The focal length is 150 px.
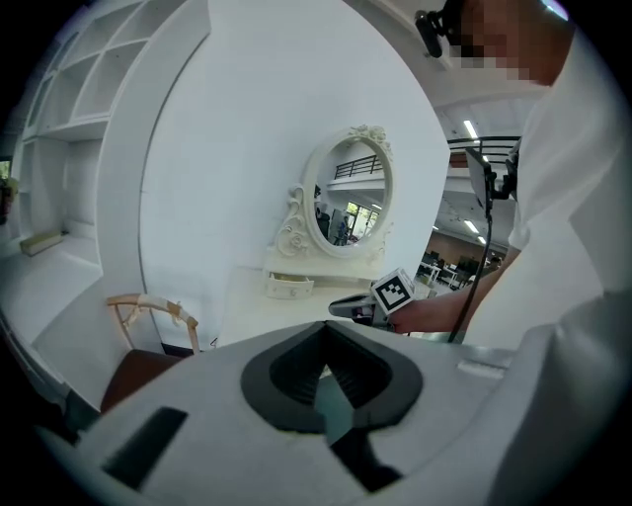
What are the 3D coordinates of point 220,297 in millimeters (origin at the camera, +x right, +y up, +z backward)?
(-539, -248, -711)

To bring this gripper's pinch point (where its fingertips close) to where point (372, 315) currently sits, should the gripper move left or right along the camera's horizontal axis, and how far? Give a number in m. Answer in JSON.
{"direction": "right", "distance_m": 0.107}

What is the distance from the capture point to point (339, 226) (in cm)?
84.2

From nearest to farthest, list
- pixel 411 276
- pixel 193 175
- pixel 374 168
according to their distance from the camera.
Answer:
1. pixel 193 175
2. pixel 374 168
3. pixel 411 276

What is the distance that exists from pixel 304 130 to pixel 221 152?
389 mm

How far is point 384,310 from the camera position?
0.874ft

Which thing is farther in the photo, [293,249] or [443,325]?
[293,249]

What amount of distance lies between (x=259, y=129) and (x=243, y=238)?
50.7 centimetres

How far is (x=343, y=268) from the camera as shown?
0.844m

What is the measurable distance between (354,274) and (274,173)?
66.4cm

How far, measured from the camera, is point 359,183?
0.816 metres

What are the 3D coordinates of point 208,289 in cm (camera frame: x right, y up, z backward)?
(-58.5, -19.3, -67.4)

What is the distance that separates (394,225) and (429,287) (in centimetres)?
531.4

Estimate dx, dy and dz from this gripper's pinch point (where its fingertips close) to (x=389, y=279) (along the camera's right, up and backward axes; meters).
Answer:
(0.129, 0.002, -0.162)

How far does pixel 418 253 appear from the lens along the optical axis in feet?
4.061

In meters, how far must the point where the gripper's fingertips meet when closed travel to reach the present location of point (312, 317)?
0.458

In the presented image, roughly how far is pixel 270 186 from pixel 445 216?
575.3 centimetres

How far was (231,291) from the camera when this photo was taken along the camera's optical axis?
50.4 cm

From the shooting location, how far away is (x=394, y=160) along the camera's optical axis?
79.7cm

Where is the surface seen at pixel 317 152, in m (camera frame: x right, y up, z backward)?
(-0.008, 0.448, -0.595)

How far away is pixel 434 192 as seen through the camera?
1.067 m

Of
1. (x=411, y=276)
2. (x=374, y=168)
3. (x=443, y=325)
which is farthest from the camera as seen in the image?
(x=411, y=276)

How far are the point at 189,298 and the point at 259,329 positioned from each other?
0.598 meters

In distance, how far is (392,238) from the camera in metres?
1.000

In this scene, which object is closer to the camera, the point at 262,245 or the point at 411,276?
the point at 262,245

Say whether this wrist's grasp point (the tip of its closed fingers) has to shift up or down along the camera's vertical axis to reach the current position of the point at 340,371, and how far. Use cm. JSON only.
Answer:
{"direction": "down", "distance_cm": 2.9}
